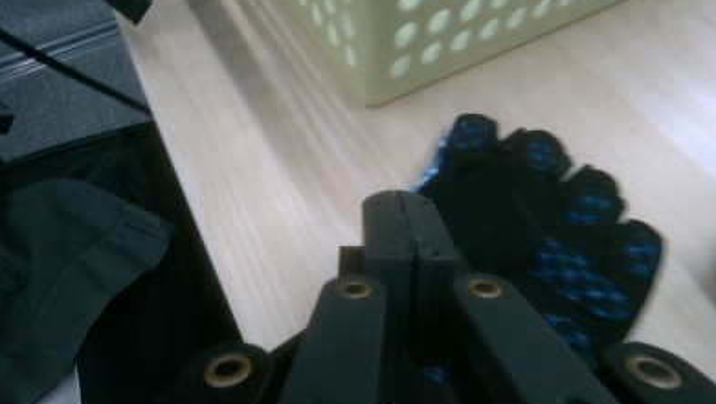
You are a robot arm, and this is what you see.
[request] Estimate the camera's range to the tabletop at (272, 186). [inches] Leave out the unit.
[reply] 6.3
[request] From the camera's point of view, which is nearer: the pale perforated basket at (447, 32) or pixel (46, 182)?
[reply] pale perforated basket at (447, 32)
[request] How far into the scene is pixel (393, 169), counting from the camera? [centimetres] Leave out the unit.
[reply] 16.3
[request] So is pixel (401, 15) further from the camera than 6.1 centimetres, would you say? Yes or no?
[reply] Yes.
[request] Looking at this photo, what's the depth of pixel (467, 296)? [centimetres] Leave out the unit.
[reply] 6.8
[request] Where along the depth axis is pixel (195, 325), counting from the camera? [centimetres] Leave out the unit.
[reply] 25.8
